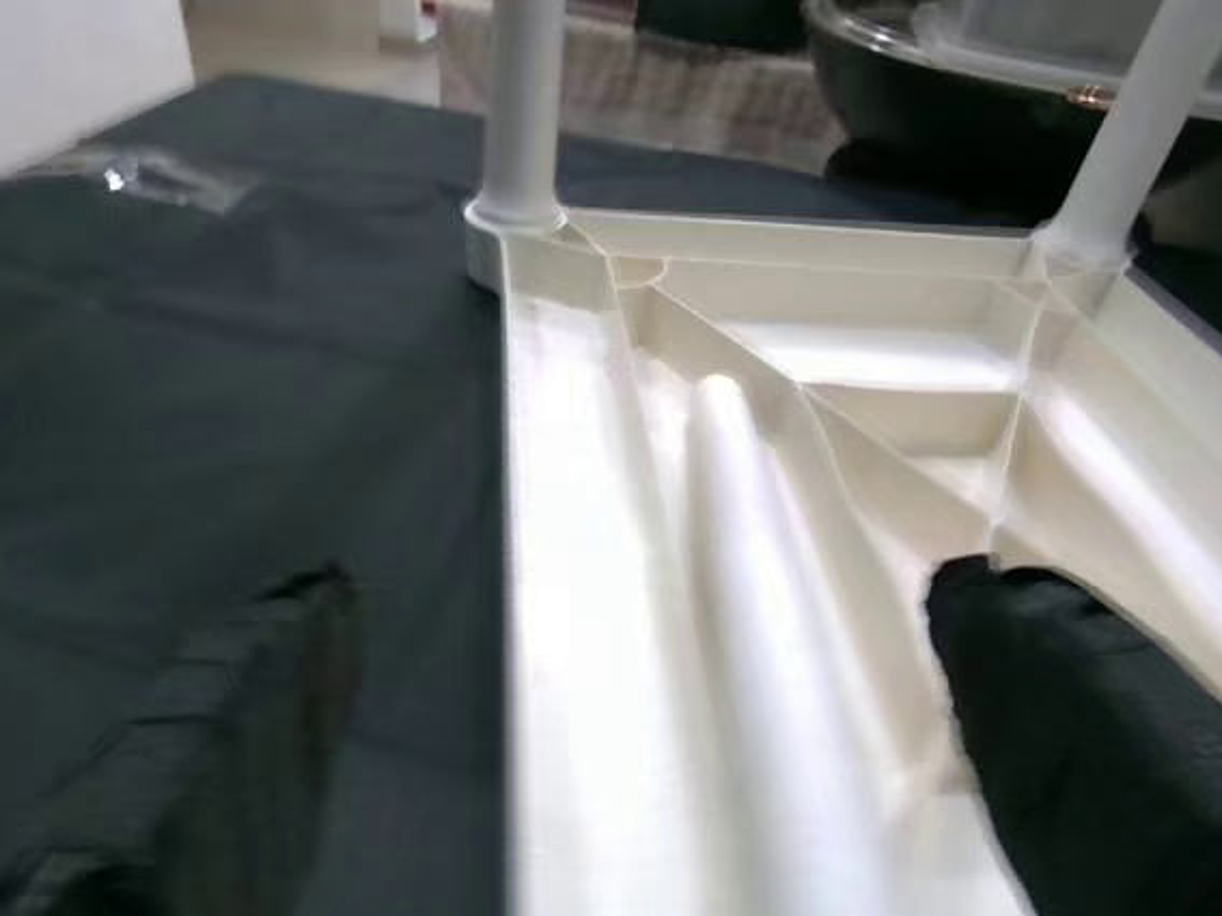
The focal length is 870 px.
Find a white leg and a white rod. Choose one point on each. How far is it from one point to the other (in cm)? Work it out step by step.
White leg: pixel (518, 203), depth: about 46.5 cm
White rod: pixel (1151, 87), depth: about 45.1 cm
Difference across the image: about 33.4 cm
Depth difference = 46.5 - 45.1 = 1.4 cm
Total distance = sqrt(difference across the image^2 + depth difference^2) = sqrt(33.4^2 + 1.4^2) = 33.4 cm
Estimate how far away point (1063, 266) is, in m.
0.486
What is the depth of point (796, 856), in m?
0.214
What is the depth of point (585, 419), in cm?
35.3
